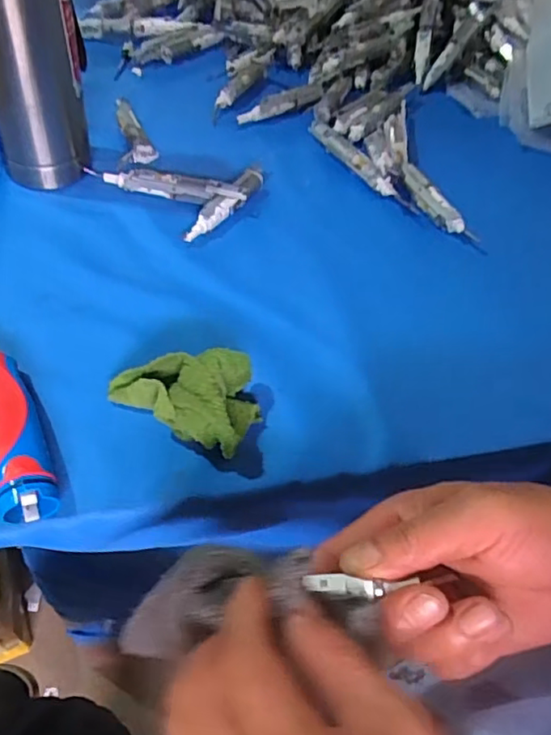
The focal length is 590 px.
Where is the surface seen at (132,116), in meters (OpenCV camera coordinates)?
(-0.142, -0.236, 0.580)

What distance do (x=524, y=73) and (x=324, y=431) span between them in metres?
0.471

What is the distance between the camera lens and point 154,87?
0.665 metres

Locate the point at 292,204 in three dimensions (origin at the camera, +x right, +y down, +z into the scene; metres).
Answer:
(0.011, -0.142, 0.553)

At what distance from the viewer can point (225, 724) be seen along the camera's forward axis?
188 millimetres

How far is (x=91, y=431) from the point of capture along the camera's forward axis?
1.213ft

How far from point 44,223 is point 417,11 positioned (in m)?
0.493

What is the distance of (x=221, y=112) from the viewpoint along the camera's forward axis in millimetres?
634

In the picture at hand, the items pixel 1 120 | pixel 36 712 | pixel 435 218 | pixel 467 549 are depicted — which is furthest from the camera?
pixel 435 218

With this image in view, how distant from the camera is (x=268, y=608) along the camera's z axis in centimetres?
21.8

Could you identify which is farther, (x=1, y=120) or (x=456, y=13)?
(x=456, y=13)

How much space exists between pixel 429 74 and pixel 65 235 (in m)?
0.450

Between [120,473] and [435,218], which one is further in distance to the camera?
[435,218]

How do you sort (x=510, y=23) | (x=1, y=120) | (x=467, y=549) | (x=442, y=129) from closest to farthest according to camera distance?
(x=467, y=549) → (x=1, y=120) → (x=442, y=129) → (x=510, y=23)

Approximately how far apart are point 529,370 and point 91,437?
318mm

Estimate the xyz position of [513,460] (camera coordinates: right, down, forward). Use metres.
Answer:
(0.157, 0.066, 0.409)

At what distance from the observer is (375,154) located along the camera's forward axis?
55.8 cm

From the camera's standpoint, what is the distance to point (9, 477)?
30.9cm

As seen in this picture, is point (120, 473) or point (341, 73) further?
point (341, 73)

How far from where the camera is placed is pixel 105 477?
1.136 feet

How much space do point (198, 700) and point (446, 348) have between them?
333 mm

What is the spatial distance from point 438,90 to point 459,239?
0.897ft

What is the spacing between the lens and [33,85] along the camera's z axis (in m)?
0.471
